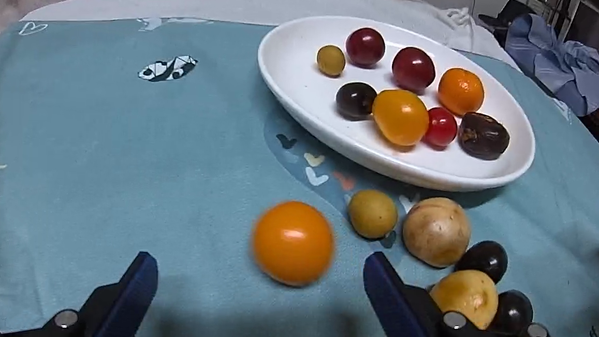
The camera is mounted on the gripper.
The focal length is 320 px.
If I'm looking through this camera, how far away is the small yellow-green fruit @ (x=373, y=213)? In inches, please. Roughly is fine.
6in

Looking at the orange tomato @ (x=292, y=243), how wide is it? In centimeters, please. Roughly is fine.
4cm

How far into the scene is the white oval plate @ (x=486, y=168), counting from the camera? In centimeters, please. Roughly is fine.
20cm

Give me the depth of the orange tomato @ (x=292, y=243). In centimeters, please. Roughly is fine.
13cm

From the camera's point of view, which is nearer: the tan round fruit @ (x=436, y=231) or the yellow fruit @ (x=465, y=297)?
the yellow fruit

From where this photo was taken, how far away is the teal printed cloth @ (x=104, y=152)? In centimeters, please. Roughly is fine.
20cm

